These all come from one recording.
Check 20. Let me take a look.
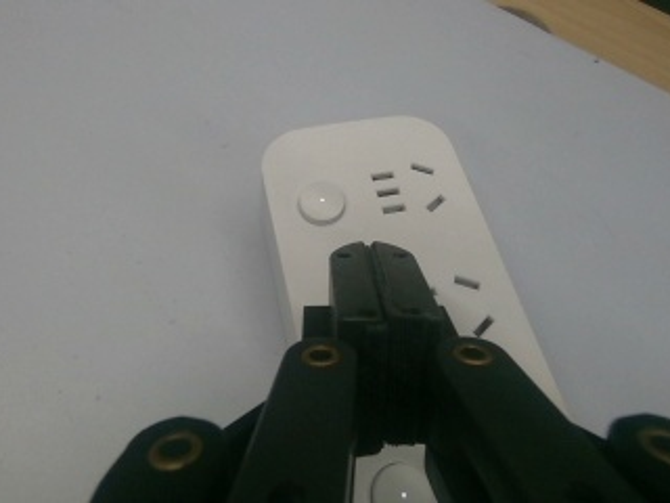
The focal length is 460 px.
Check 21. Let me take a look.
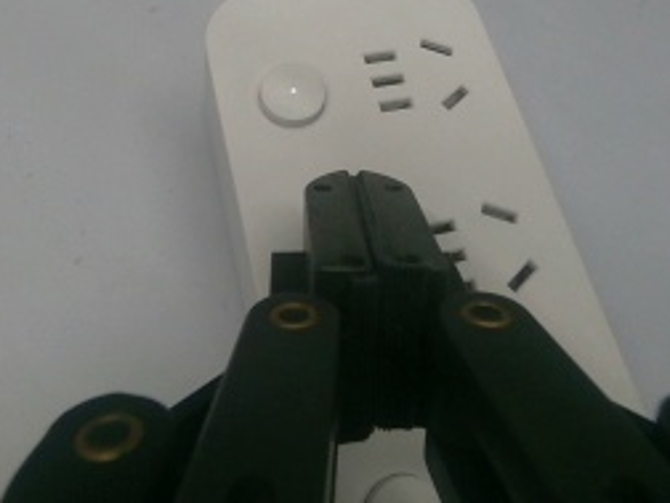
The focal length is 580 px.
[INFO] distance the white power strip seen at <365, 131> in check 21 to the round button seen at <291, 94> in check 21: 1.8 cm
